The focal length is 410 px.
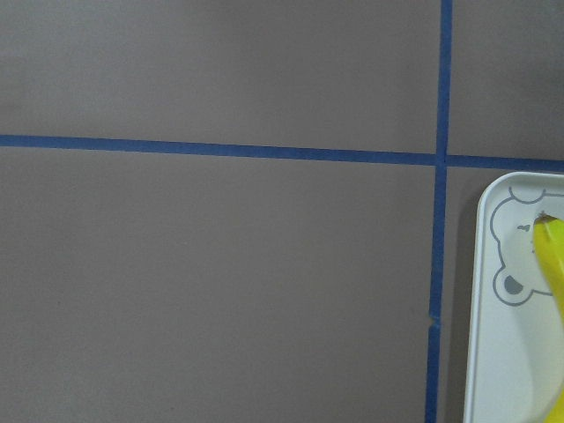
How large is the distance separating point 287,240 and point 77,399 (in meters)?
0.221

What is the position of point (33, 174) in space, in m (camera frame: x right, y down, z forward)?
(-0.213, -0.033, 0.351)

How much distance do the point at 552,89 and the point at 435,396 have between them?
28.0 centimetres

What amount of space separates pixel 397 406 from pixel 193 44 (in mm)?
352

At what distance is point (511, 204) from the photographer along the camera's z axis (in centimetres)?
34.5

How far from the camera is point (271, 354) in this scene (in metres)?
0.343

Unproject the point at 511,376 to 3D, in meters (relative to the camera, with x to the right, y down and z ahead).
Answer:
(0.190, 0.135, 0.338)

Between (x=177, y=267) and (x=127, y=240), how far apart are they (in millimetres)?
49

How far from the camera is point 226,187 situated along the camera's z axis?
0.349 m

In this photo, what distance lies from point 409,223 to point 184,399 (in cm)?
23.9

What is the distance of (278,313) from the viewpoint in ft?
1.130

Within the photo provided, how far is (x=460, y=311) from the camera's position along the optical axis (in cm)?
34.3

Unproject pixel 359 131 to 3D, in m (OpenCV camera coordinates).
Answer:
(0.066, -0.070, 0.351)

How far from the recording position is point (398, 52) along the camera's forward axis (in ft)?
1.161

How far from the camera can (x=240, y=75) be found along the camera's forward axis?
13.93 inches

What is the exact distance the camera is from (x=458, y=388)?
340 mm

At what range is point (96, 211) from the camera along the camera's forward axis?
349 millimetres

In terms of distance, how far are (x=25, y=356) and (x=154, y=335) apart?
0.110m
